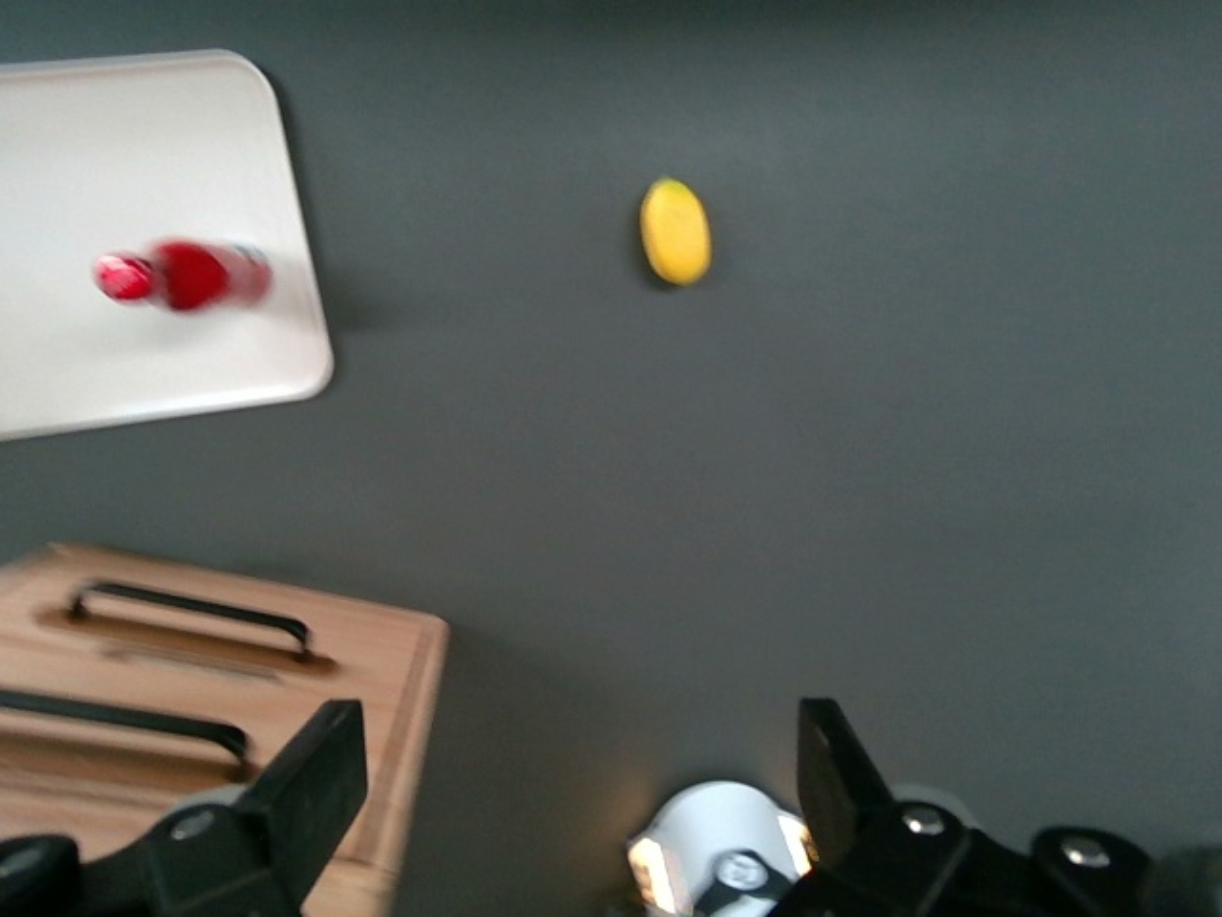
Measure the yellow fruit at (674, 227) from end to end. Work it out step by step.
Physical size ≈ 8.6 cm
Edges: (667, 178), (682, 283)
Apparent size = sqrt((682 - 667)^2 + (283 - 178)^2) = 106 px
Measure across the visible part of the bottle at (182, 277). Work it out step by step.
Physical size ≈ 4.5 cm
Edges: (182, 239), (182, 310)
Apparent size = 310 - 239 = 71 px
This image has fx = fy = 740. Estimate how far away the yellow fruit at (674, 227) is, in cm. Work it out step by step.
Depth = focal length * physical size / apparent size = 740 * 8.6 / 106 = 60.0 cm
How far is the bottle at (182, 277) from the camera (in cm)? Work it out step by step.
Depth = focal length * physical size / apparent size = 740 * 4.5 / 71 = 46.9 cm
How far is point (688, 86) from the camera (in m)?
0.612
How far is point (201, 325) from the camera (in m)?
0.603
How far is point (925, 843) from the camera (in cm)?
8.9
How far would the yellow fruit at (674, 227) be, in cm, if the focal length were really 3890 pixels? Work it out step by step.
Depth = focal length * physical size / apparent size = 3890 * 8.6 / 106 = 315.6 cm
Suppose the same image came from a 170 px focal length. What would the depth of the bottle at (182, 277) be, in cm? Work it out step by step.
Depth = focal length * physical size / apparent size = 170 * 4.5 / 71 = 10.8 cm
